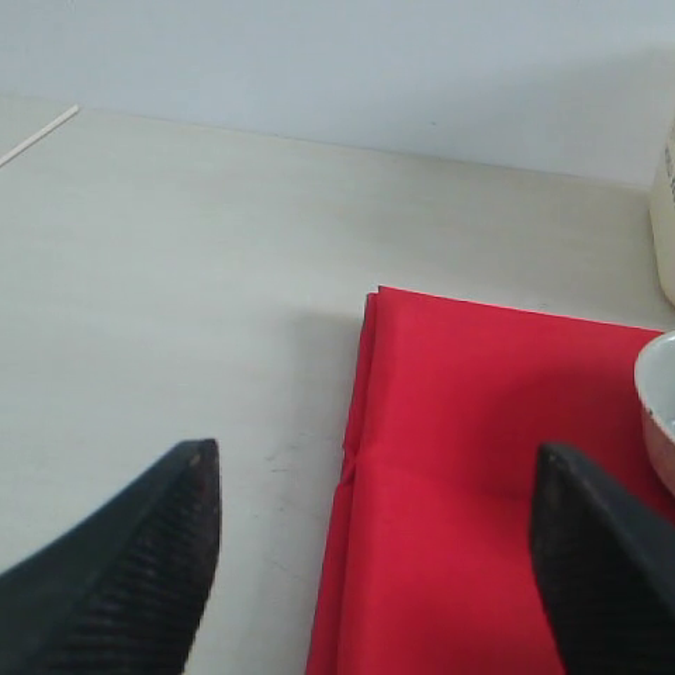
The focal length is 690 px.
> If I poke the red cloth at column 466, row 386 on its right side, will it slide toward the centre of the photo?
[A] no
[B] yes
B
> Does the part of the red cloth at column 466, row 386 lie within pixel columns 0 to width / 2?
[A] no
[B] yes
A
